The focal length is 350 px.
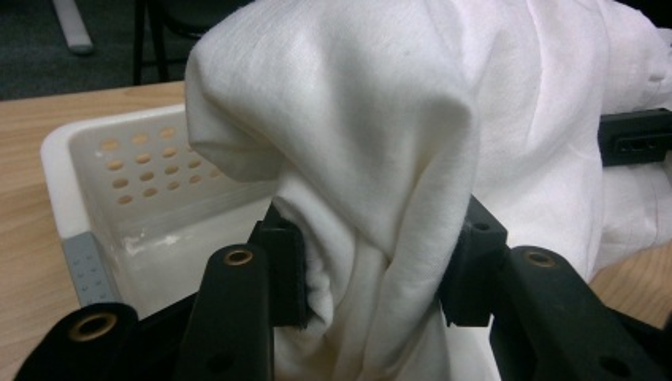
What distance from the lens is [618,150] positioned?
0.512 feet

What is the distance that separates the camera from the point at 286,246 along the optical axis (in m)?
0.081

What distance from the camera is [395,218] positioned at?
0.253 ft

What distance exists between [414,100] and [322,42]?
0.077ft

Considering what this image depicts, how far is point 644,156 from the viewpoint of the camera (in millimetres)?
156

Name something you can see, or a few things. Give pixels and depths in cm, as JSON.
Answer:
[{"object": "basket", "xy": [145, 191], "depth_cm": 22.1}, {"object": "cloth", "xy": [373, 238], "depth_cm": 7.9}]

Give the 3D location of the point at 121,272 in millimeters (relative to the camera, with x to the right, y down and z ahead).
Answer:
(-120, 45, 191)

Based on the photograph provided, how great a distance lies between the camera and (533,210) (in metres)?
0.119

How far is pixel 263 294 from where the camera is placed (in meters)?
0.063

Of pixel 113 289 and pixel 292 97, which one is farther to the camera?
pixel 113 289

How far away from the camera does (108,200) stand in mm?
208

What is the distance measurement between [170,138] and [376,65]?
173mm

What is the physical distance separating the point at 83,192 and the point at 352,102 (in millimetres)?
147

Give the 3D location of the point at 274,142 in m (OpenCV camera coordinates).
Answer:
(-0.014, -0.011, 0.076)

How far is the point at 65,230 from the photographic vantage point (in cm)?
13.7

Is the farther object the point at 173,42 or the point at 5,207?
the point at 173,42

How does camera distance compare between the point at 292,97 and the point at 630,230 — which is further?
the point at 630,230
